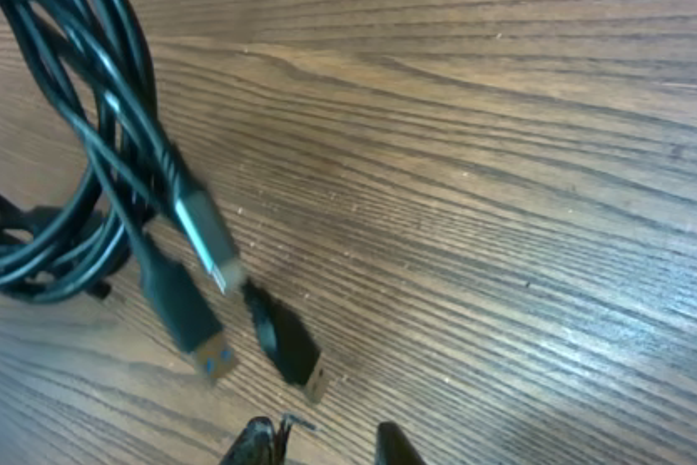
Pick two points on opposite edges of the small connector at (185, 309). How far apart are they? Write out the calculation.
Physical size: about 1.3 cm
Edges: (165, 322), (203, 298)
Apparent size = sqrt((203 - 165)^2 + (322 - 298)^2) = 45 px
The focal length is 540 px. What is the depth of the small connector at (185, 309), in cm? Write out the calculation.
Distance = focal length * physical size / apparent size = 540 * 1.3 / 45 = 15.6 cm
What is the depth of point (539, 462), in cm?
17.3
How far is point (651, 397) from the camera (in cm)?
16.1
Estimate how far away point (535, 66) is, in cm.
20.0
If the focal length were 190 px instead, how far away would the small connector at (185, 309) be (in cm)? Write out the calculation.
Distance = focal length * physical size / apparent size = 190 * 1.3 / 45 = 5.5 cm
